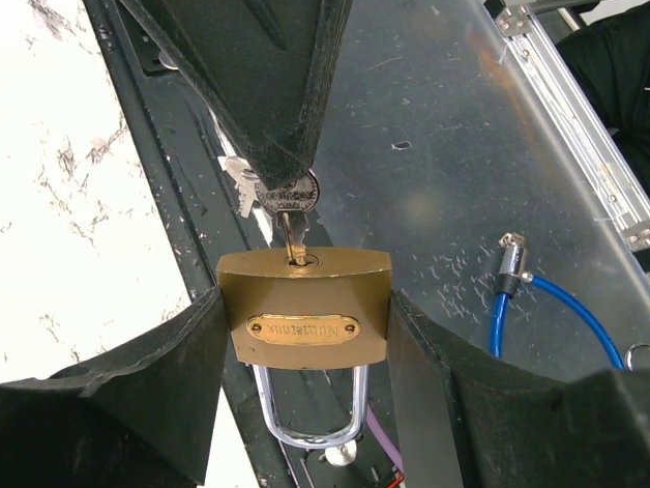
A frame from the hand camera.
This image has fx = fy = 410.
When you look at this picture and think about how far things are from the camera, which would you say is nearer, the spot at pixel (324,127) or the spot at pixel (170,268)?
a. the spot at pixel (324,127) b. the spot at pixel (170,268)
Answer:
b
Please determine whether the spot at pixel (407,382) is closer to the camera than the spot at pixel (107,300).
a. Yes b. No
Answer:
a
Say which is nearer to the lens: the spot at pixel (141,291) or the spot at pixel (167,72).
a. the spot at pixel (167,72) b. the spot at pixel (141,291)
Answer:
b
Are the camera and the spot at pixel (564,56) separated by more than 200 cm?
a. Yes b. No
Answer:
b
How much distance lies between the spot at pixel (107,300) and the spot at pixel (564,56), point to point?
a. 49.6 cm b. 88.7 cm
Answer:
b
